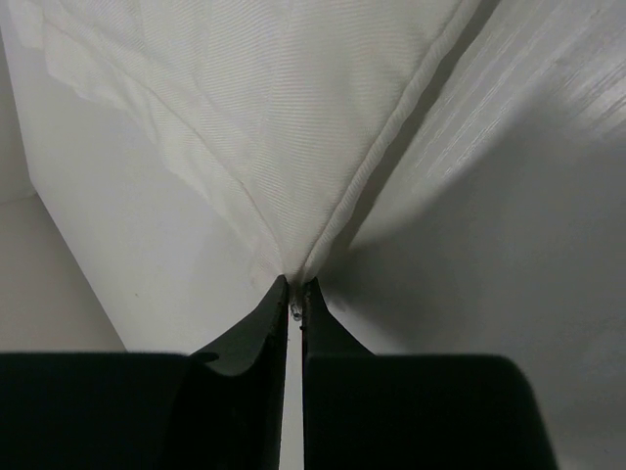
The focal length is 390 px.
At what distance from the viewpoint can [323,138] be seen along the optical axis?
12.2 cm

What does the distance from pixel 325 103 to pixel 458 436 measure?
0.104m

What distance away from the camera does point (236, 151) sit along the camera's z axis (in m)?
0.162

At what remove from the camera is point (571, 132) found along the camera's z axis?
0.249 feet

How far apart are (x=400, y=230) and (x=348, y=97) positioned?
0.135ft

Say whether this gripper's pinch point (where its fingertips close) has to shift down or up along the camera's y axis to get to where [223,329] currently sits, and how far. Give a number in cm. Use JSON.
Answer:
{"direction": "down", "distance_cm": 3.9}

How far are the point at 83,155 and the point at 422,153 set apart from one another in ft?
1.027

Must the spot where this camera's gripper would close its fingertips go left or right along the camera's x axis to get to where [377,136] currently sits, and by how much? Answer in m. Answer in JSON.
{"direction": "right", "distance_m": 0.024}

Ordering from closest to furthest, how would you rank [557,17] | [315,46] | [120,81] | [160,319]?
[557,17], [315,46], [120,81], [160,319]

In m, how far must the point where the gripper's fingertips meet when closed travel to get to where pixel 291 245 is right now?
0.014

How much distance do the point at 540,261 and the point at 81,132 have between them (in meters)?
0.329

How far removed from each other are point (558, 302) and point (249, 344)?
0.071 meters

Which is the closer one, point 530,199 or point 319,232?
point 530,199

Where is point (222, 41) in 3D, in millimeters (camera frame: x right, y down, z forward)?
(-34, -74, 143)

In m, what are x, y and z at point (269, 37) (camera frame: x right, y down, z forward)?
(-0.014, -0.066, 0.125)

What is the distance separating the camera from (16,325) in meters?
0.484

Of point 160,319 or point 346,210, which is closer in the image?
point 346,210

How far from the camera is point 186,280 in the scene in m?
0.250

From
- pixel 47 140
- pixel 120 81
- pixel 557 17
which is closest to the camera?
pixel 557 17

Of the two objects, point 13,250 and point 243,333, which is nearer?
point 243,333

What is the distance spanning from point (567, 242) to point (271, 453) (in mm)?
76

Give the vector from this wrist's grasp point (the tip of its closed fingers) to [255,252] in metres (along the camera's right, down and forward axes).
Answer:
(-0.020, -0.010, 0.028)

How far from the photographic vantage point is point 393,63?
9.7cm

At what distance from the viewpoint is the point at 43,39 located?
0.939ft

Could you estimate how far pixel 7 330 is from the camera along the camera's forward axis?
1.564 ft

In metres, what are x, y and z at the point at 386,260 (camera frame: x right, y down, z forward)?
(0.023, 0.007, 0.121)

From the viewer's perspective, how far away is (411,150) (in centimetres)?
10.2
